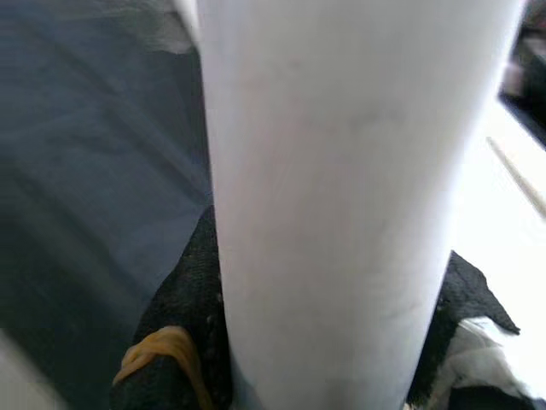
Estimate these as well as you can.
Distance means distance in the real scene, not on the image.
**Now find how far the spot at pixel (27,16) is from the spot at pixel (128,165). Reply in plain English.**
The actual distance between the spot at pixel (128,165) and the spot at pixel (27,16) is close to 153 millimetres.

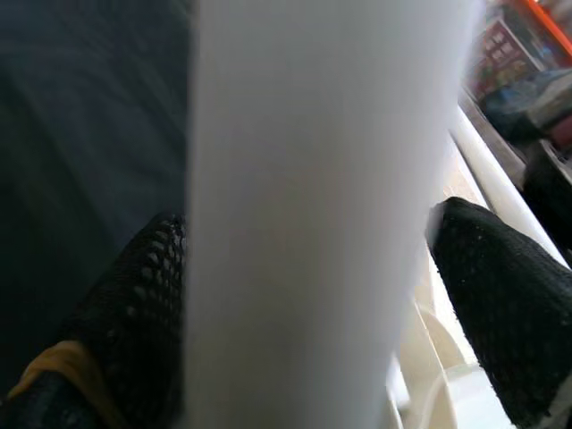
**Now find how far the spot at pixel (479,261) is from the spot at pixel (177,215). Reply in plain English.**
The actual distance between the spot at pixel (177,215) and the spot at pixel (479,261) is close to 68 millimetres.

